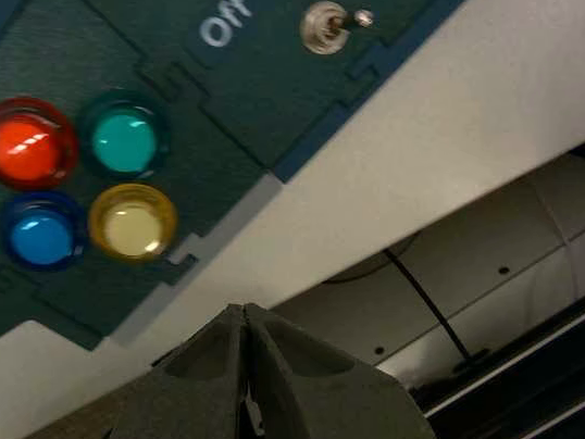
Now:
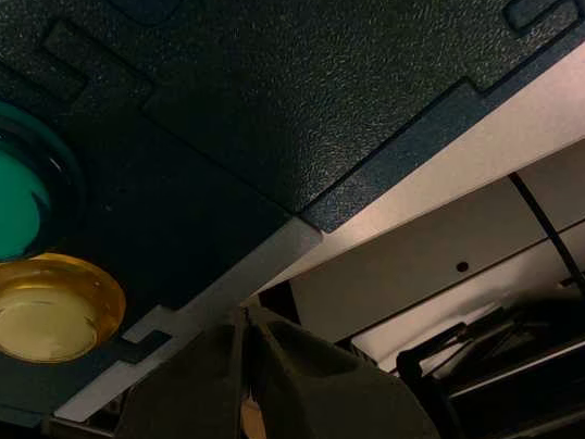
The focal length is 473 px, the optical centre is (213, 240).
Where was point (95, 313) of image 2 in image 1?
[159, 228]
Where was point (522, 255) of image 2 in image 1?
[422, 339]
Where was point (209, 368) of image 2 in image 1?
on the gripper
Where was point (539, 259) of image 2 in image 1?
[435, 345]
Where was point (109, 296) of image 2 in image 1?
[169, 217]
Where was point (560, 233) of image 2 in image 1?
[447, 319]
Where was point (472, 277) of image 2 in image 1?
[387, 358]
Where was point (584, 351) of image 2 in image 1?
[469, 396]
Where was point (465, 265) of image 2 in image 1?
[381, 349]
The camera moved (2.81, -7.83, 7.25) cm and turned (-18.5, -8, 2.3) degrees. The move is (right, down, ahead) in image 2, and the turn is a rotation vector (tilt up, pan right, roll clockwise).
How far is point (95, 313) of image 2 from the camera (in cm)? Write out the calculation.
Same point in image 1: (159, 228)
Lens distortion: small
Corrected for the turn = (159, 228) rotated by (18.5, 8, -2.3) degrees = (221, 70)
Disparity in y = 70 − 313 = -243 px
Pixels from centre = 70 − 240 = -170 px
Depth = (focal length × move down − pixels from centre × move ahead) / disparity = (473 × (-7.83) − (-170) × 7.25) / (-243) = (-3703.59 − (-1232.5)) / (-243) = -2471.09 / (-243) = 10.2 cm
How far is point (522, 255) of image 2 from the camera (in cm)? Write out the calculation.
Same point in image 1: (422, 339)
Lens distortion: small
Corrected for the turn = (422, 339) rotated by (18.5, 8, -2.3) degrees = (505, 176)
Disparity in y = 176 − 255 = -79 px
Pixels from centre = 176 − 240 = -64 px
Depth = (focal length × move down − pixels from centre × move ahead) / disparity = (473 × (-7.83) − (-64) × 7.25) / (-79) = (-3703.59 − (-464)) / (-79) = -3239.59 / (-79) = 41.0 cm
